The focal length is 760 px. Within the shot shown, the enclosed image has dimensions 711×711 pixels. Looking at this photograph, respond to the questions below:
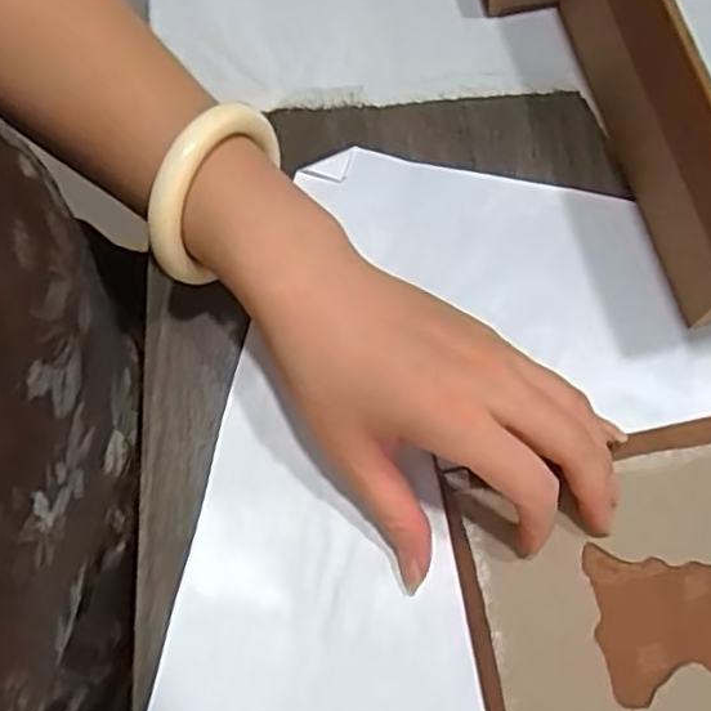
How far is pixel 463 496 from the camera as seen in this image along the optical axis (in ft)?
1.116

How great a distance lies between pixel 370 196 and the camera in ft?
1.264

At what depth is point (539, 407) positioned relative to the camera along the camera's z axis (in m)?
0.294

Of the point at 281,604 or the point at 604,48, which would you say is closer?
the point at 281,604

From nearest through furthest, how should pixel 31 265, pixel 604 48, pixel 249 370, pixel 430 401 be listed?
1. pixel 31 265
2. pixel 430 401
3. pixel 249 370
4. pixel 604 48

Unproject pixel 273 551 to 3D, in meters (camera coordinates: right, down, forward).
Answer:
(-0.032, 0.083, 0.338)

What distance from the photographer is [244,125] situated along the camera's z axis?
0.330 metres

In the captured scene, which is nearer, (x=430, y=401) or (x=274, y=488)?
(x=430, y=401)

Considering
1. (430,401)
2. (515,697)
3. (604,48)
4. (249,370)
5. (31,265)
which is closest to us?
(31,265)

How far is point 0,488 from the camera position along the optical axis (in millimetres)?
229

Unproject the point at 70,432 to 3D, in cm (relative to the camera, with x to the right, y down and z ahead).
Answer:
(-9.0, 2.4, 26.0)

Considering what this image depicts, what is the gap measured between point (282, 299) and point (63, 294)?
0.083m

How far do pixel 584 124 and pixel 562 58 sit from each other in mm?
42

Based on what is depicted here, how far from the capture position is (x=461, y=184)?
390 millimetres

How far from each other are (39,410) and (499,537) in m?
0.193

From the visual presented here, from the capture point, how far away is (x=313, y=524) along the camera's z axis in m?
0.342

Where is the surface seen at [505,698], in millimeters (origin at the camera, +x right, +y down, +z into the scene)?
(64, 141, 317)

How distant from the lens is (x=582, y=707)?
31.3 cm

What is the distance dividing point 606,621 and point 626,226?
7.42 inches

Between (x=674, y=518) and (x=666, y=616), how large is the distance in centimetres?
4.2

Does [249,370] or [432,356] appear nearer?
[432,356]

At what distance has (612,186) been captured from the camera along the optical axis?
0.385 meters

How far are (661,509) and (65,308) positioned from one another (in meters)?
0.256
